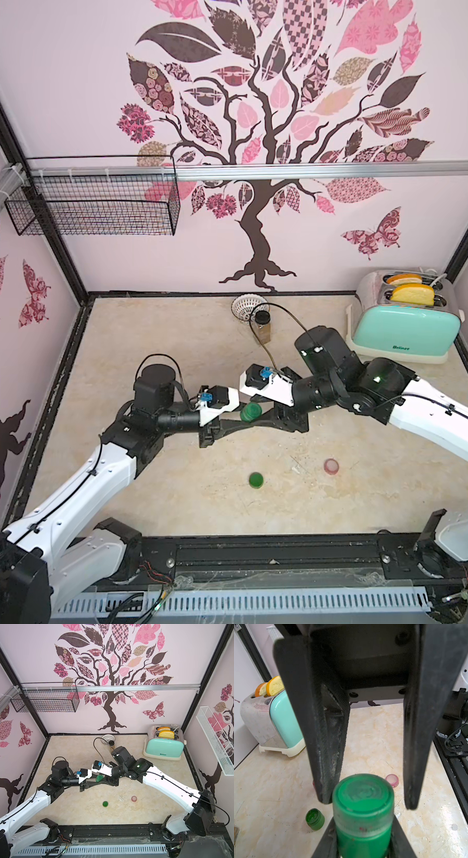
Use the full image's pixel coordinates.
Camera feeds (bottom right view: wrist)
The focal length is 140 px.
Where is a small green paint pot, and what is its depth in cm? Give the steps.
Pixel: (314, 818)
Edge pixels: (307, 812), (322, 826)
Size in the image = √((322 - 307)² + (826 - 812)²) = 21 px
Actual size ≈ 4.4 cm
Distance = focal length × actual size / size in the image = 140 × 4.4 / 21 = 29.3 cm
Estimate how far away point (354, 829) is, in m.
0.07
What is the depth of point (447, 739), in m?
0.41
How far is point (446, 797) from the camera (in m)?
0.32
